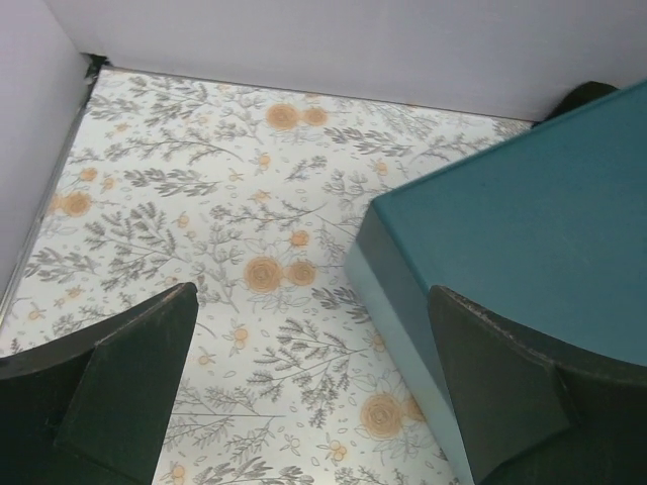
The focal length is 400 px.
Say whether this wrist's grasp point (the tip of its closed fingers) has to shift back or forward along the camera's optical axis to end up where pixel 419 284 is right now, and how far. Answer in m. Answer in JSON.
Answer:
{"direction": "forward", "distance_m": 0.107}

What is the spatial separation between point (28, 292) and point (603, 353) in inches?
19.55

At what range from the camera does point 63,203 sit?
434mm

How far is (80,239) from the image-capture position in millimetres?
420

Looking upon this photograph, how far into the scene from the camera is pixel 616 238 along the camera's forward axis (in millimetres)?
276

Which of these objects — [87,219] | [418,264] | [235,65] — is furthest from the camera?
[235,65]

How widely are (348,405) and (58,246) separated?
343 mm

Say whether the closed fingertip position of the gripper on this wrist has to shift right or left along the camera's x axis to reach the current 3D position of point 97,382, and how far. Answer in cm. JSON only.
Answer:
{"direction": "left", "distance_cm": 4.5}

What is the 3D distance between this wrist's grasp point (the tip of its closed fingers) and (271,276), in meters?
0.272

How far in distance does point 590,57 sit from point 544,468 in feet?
1.675

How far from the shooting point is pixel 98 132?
1.535 feet

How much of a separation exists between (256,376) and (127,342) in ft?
0.995

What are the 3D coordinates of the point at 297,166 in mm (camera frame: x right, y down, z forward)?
(-21, -94, 465)

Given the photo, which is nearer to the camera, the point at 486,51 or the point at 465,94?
the point at 486,51

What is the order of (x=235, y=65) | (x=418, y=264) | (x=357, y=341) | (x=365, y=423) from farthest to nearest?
(x=235, y=65)
(x=357, y=341)
(x=365, y=423)
(x=418, y=264)

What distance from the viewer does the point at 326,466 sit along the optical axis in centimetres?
35.8

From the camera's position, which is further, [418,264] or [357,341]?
[357,341]

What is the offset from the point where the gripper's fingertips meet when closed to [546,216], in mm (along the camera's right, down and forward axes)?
(165, -39, 129)

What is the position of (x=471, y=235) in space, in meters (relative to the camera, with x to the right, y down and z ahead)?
(0.107, -0.007, 0.270)

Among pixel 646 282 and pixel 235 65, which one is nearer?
pixel 646 282

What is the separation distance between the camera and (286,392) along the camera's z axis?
0.378 meters

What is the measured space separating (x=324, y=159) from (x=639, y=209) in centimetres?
30.2

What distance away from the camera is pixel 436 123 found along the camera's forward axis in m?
0.497

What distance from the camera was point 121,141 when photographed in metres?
0.465

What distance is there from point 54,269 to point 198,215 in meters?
0.157

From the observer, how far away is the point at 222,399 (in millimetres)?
373

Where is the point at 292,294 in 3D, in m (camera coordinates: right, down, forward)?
(-0.024, 0.050, 0.412)
